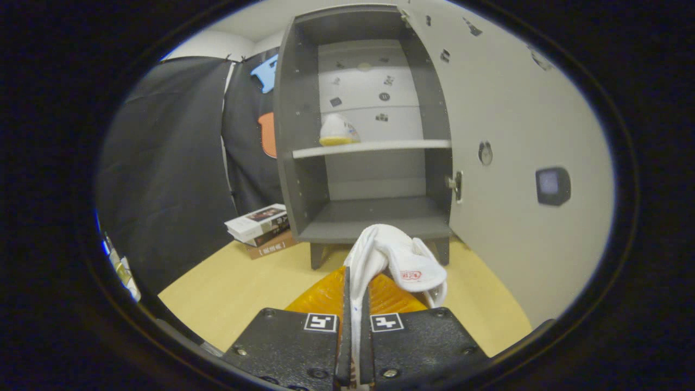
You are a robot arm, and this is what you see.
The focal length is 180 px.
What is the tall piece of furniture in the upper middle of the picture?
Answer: It is a grey cabinet with its door open.
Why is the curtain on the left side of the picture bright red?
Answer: The curtain on the left is not red; it is black.
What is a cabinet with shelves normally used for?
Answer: Storing things
Give the 3D distance separating the grey shoe cabinet seen at (304, 141) and the light-coloured shelf seen at (374, 146). Reply in plain English.
Answer: Estimated: 20.5 centimeters.
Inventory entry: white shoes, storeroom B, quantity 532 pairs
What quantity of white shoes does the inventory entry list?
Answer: 532 pairs
